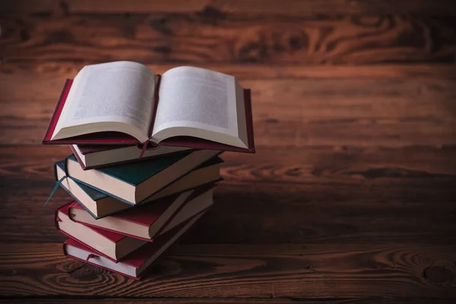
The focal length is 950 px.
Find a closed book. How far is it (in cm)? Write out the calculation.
Pixel: (137, 174)
Opposite edges: (55, 169), (220, 153)
Apparent size = √((220 − 55)² + (169 − 153)²) = 166 px
Real size ≈ 22.6 cm
Distance from the camera = focal length × real size / apparent size = 950 × 22.6 / 166 = 129.3 cm
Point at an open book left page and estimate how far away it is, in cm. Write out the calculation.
Pixel: (109, 101)
Opposite edges: (58, 118), (155, 84)
Apparent size = √((155 − 58)² + (118 − 84)²) = 103 px
Real size ≈ 14.0 cm
Distance from the camera = focal length × real size / apparent size = 950 × 14.0 / 103 = 129.1 cm
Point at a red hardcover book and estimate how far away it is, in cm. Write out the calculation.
Pixel: (158, 112)
Opposite edges: (55, 110), (251, 113)
Apparent size = √((251 − 55)² + (113 − 110)²) = 196 px
Real size ≈ 26.9 cm
Distance from the camera = focal length × real size / apparent size = 950 × 26.9 / 196 = 130.4 cm
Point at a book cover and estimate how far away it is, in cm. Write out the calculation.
Pixel: (131, 140)
Opposite edges: (48, 128), (253, 137)
Apparent size = √((253 − 48)² + (137 − 128)²) = 205 px
Real size ≈ 27.7 cm
Distance from the camera = focal length × real size / apparent size = 950 × 27.7 / 205 = 128.4 cm
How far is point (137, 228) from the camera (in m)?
1.32
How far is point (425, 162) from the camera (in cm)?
164.6
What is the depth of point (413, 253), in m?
1.43
